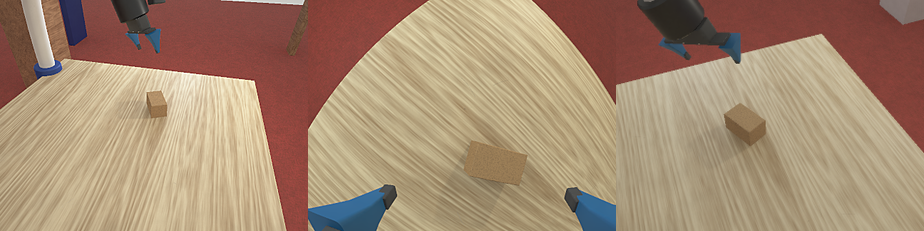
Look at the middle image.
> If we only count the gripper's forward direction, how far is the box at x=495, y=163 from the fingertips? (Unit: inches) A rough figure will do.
4in
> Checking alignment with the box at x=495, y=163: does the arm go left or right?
Right
